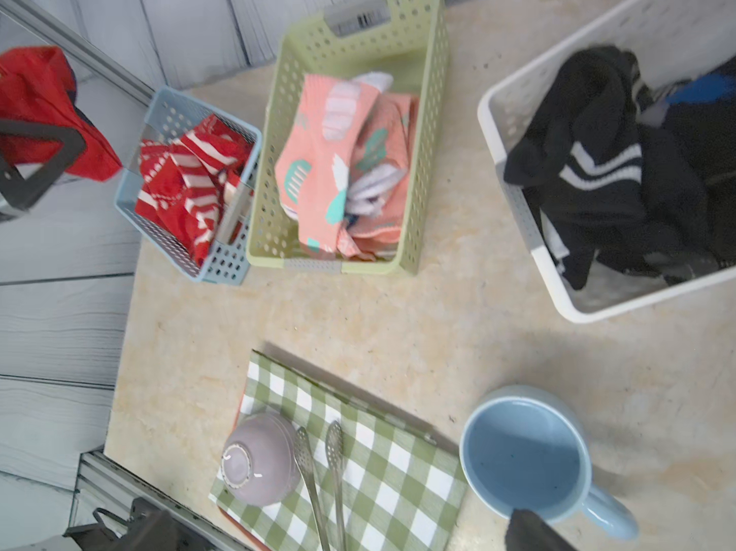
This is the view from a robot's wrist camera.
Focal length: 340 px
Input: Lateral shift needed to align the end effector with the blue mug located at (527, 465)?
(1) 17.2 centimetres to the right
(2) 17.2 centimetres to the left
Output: (1) 17.2 centimetres to the right
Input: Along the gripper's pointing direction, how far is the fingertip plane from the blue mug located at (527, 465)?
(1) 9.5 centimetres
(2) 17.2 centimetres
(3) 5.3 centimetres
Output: (2) 17.2 centimetres
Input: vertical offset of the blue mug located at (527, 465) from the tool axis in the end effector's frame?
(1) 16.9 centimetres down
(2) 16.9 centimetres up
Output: (1) 16.9 centimetres down
